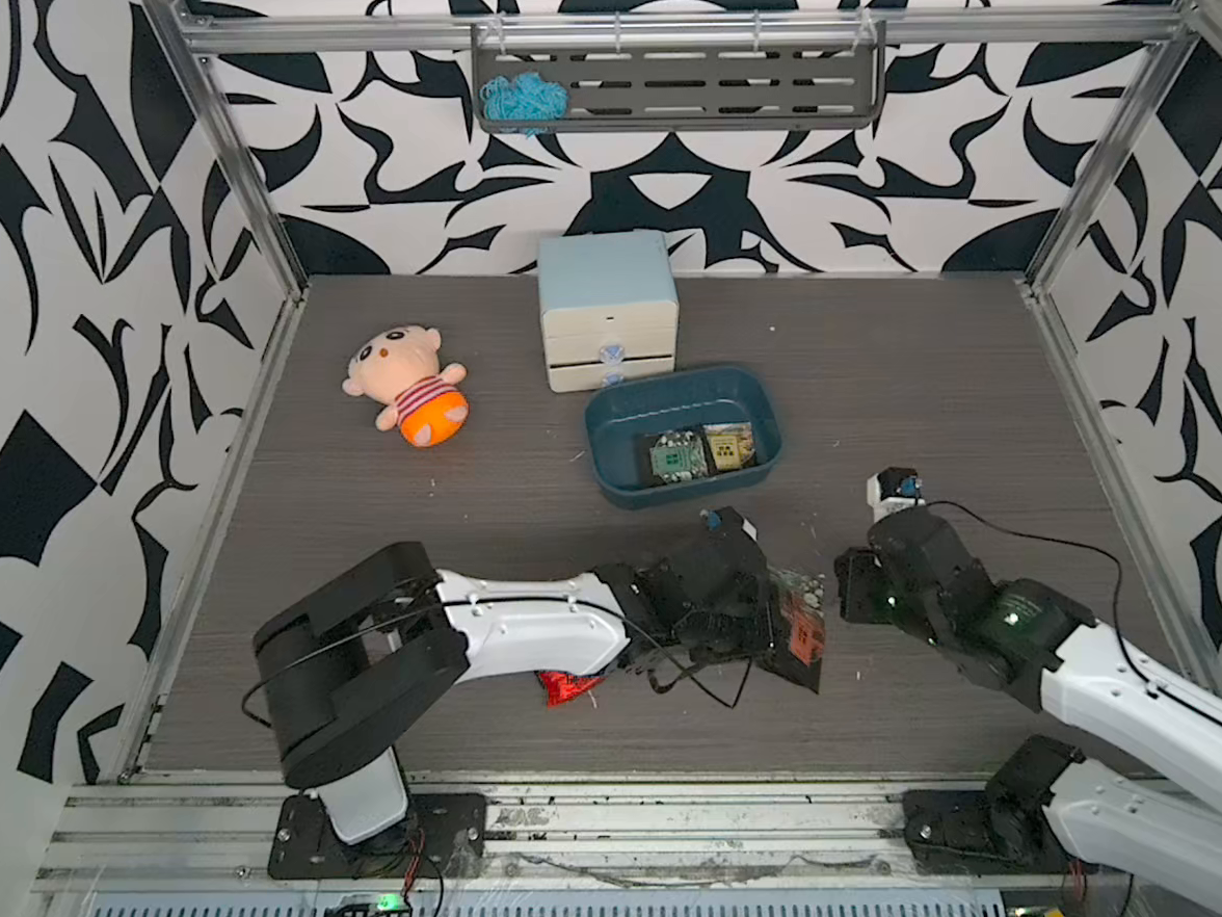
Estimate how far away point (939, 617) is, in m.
0.616
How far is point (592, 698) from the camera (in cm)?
83.6
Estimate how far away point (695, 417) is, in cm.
105.7
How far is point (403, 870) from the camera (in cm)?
73.1
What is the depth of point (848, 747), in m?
0.811
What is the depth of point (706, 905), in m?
0.721
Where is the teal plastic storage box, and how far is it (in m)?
(698, 428), 1.042 m
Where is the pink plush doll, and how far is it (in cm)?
(402, 369), 102.0 cm
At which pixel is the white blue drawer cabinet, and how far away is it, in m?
(610, 300), 0.986 m
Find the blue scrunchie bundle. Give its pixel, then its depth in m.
(530, 95), 0.925 m
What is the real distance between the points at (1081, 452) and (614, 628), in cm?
76.1
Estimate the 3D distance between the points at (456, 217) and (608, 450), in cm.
43.9
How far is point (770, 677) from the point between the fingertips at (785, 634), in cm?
5.7
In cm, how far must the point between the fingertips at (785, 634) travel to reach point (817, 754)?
11.9
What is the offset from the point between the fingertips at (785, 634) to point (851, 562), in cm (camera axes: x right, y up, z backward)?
4.4, 9.9, 9.2
